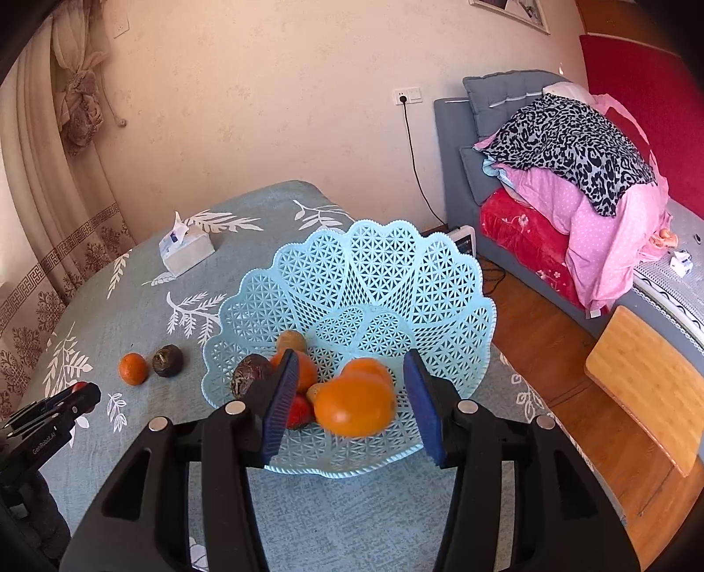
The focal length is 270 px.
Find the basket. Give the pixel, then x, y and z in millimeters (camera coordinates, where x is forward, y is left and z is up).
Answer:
(374, 291), at (250, -24, -2)

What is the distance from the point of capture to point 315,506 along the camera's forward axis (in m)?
0.128

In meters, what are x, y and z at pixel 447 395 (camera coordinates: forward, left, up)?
(0.085, -0.035, -0.037)

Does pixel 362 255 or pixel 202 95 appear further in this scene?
pixel 202 95

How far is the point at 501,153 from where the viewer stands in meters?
1.053

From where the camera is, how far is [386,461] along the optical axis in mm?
108

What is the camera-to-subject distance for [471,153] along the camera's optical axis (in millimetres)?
1169

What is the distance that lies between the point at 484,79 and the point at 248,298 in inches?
61.28

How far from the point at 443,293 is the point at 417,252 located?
0.143 ft

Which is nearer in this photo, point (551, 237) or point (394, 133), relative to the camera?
point (551, 237)

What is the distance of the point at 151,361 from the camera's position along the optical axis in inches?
10.31

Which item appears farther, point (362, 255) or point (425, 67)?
point (425, 67)

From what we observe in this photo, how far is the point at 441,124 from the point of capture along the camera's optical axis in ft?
4.046

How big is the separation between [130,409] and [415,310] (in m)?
0.322

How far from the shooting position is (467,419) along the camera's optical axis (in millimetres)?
70

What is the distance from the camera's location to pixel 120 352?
0.936ft

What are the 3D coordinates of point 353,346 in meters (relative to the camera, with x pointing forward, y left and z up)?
(0.220, -0.004, -0.047)

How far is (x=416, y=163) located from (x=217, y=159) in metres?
1.027
